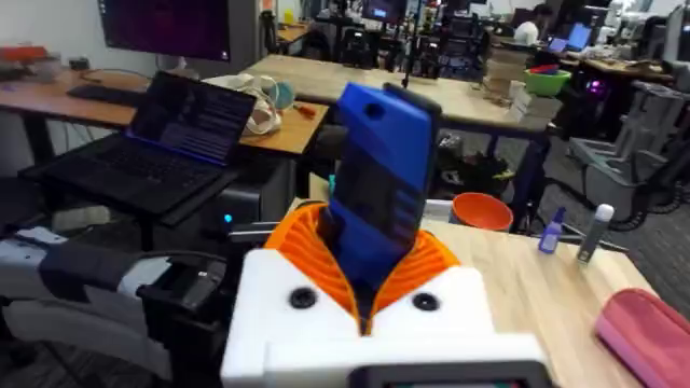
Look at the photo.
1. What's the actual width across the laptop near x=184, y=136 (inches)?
8.0
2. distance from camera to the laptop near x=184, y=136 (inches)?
39.3
